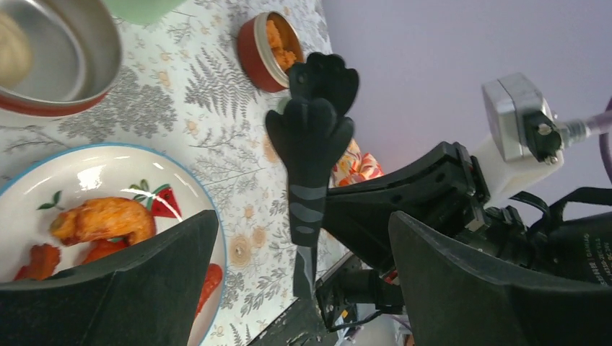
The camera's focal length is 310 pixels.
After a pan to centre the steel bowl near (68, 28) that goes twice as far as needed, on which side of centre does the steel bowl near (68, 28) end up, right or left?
right
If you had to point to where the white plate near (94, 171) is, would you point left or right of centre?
left
